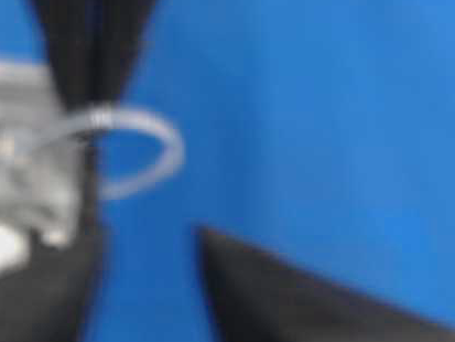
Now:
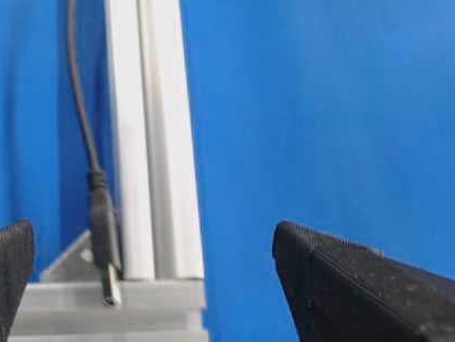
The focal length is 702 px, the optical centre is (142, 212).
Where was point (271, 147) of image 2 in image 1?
out of view
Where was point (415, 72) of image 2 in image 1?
out of view
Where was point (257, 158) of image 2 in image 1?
out of view
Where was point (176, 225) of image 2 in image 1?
out of view
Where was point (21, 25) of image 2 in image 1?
out of view
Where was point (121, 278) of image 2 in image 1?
out of view
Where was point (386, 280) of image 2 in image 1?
on the gripper
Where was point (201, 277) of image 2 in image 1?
out of view
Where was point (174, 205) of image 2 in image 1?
out of view
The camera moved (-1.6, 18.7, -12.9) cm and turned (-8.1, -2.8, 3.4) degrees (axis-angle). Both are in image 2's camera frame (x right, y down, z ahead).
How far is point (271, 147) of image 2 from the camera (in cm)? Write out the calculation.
Match in image 1: out of view, so can't triangulate
Depth: about 31.5 cm
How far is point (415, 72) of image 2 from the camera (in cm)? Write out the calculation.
Match in image 1: out of view, so can't triangulate
Depth: about 34.1 cm
